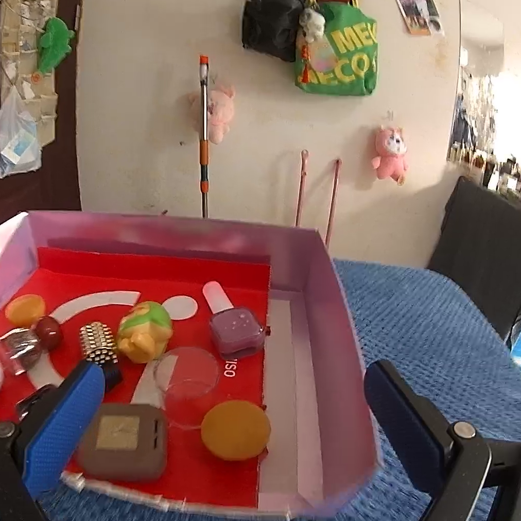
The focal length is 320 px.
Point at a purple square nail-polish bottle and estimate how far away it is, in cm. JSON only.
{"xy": [236, 329], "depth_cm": 22.6}
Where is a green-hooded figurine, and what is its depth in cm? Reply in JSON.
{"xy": [144, 332], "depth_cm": 20.5}
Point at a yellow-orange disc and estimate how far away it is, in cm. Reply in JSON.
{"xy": [236, 429], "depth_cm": 15.6}
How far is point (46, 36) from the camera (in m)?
0.749
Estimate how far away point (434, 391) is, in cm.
19.8
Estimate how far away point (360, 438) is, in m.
0.113
